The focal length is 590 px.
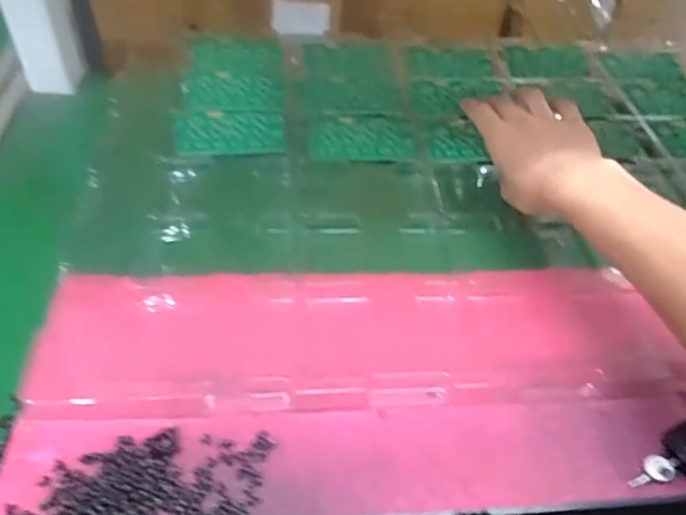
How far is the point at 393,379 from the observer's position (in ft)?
1.245

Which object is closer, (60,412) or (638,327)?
(60,412)

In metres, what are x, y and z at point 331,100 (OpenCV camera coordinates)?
(-0.011, -0.154, 0.576)

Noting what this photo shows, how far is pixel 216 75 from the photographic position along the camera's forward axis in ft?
1.913

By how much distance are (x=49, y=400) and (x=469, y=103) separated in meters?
0.407

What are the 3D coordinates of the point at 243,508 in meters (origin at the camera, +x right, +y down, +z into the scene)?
(-0.055, 0.138, 0.325)

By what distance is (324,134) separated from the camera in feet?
1.784

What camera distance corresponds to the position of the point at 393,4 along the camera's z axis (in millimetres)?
1582

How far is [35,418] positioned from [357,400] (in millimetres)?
191

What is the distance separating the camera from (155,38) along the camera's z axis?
40.72 inches

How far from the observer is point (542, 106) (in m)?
0.492

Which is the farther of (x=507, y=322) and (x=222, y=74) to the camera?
(x=222, y=74)

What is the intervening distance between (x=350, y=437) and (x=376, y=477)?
0.028 metres

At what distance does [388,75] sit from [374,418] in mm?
386

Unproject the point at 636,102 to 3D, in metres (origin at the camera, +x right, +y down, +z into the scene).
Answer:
(0.312, -0.165, 0.626)

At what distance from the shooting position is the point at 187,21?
103.9cm

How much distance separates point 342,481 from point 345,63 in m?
0.433

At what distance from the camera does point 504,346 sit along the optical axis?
15.93 inches

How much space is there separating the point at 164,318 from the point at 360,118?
0.886ft

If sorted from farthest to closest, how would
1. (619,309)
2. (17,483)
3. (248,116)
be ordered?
(248,116)
(619,309)
(17,483)

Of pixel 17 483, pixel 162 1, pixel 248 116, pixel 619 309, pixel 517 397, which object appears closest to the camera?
pixel 17 483

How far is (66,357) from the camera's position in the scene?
37.2 centimetres

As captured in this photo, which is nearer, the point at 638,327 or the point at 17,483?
the point at 17,483
